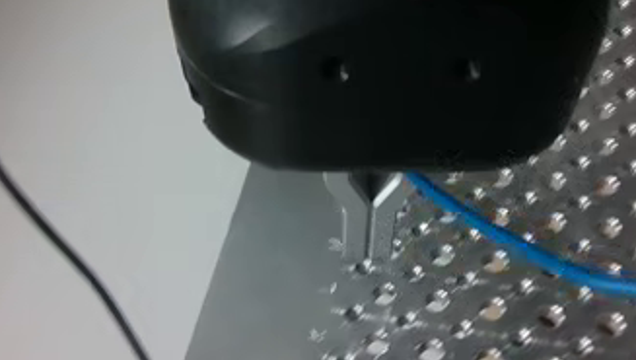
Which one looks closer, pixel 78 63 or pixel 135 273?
pixel 135 273

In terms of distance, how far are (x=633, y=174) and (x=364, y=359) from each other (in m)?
0.13

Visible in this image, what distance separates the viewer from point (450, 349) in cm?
21.0

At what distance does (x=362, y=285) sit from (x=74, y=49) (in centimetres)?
23.6

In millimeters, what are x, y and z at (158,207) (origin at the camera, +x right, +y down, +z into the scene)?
(-74, 13, 275)

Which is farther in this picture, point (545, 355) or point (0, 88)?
point (0, 88)

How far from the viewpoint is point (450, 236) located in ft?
0.78

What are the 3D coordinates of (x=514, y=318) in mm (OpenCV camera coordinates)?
(72, 50, 213)

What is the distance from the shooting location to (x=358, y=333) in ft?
0.72

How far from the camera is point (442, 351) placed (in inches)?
8.27

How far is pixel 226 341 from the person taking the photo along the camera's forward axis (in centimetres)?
22.7

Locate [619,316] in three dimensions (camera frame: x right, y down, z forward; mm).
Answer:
(107, 48, 207)

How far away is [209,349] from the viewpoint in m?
0.23

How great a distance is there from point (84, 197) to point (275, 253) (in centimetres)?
10.5

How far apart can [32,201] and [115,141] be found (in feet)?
0.16

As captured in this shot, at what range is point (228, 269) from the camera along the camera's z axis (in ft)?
0.80

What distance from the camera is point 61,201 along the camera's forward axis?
28.8 centimetres

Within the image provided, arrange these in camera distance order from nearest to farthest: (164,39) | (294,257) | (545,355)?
(545,355), (294,257), (164,39)

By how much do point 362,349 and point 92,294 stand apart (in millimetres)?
121

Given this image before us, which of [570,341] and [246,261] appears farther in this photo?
[246,261]

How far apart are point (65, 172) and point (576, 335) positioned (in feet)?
0.80

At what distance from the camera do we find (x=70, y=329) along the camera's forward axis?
0.25m

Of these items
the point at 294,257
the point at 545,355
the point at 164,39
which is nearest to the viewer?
the point at 545,355
